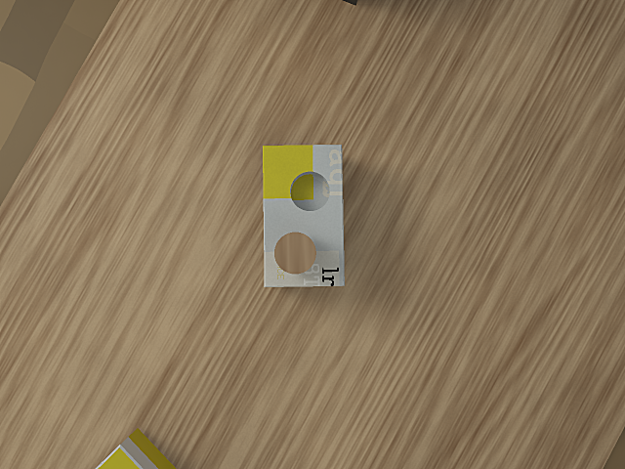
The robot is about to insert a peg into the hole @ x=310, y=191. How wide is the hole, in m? 0.018
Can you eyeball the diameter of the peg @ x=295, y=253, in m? 0.018
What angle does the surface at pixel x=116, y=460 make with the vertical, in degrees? 90
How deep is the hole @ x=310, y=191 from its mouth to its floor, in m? 0.008
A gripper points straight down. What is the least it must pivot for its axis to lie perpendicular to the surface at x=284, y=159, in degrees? 0
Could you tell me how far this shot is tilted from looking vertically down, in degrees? 3
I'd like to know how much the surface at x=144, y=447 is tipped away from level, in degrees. 90
